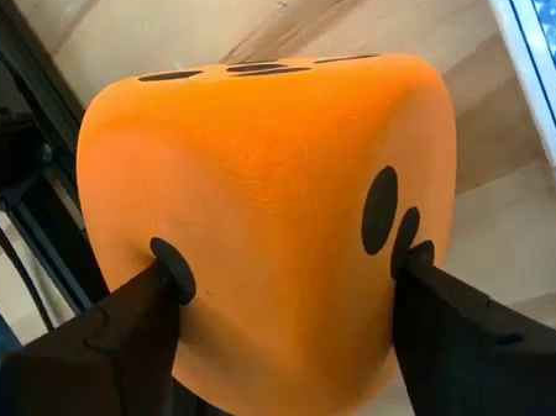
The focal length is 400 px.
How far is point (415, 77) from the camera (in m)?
0.080
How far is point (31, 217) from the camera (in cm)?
19.2
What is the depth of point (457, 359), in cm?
6.7
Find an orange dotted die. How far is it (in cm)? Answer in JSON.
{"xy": [262, 205], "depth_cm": 6.7}
